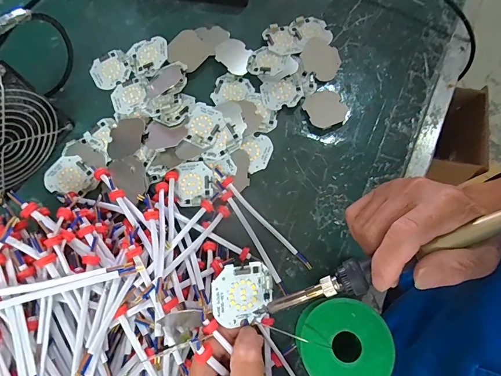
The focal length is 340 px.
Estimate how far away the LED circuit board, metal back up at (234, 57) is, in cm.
39.8
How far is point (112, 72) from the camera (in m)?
0.405
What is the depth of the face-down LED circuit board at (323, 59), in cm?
39.5
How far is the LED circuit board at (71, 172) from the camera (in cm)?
36.4
